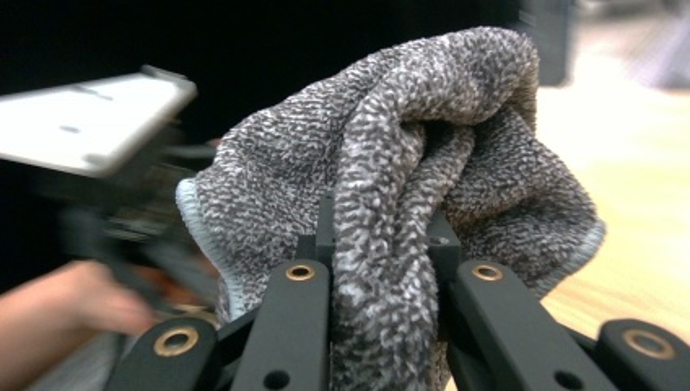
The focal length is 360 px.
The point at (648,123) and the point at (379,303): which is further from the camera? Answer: point at (648,123)
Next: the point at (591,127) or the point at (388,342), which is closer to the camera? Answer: point at (388,342)
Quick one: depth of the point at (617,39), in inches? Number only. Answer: 82.4
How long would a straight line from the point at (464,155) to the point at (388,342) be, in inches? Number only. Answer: 2.2
